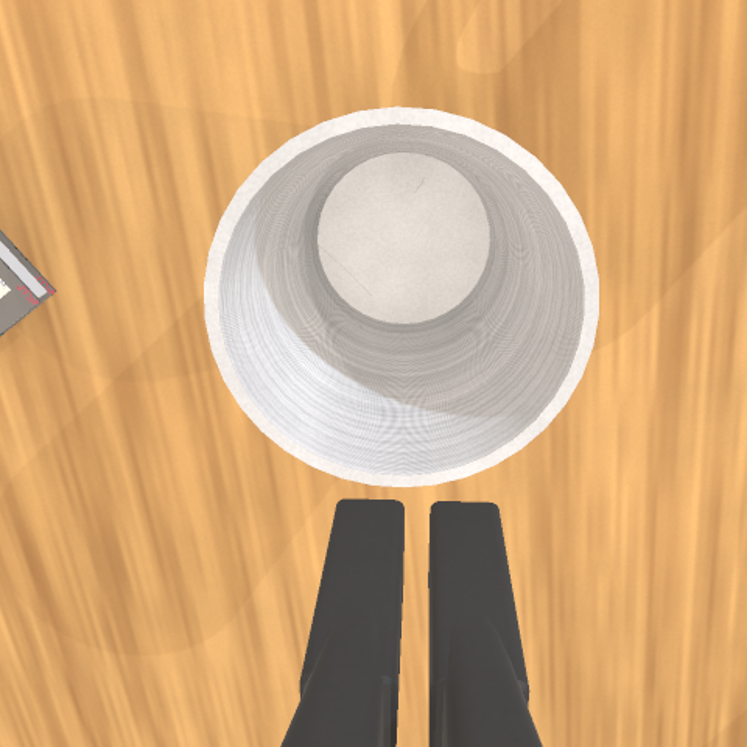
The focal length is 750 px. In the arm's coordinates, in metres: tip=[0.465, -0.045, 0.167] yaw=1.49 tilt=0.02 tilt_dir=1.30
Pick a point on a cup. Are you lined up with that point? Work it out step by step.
Cup: at (402, 296)
Spot straight below the gripper: (413, 300)
Offset right in the picture ≈ -0.003 m
Offset up in the picture ≈ 0.002 m
Picture right, in the arm's axes = (cos(yaw), sin(yaw)) = (cos(1.49), sin(1.49)) = (0.081, 0.997)
Picture up, in the arm's axes = (-sin(yaw), cos(yaw)) = (-0.997, 0.081)
Move = offset right × picture right + offset up × picture up = -0.003 × (0.081, 0.997) + 0.002 × (-0.997, 0.081) = (-0.002, -0.003) m
New position = tip + move = (0.465, -0.045) + (-0.002, -0.003) = (0.463, -0.048) m
Distance to move = √((-0.002)² + (-0.003)²) = 0.004 m
Lined up (within 0.02 m)? 0.004 < 0.02, so yes
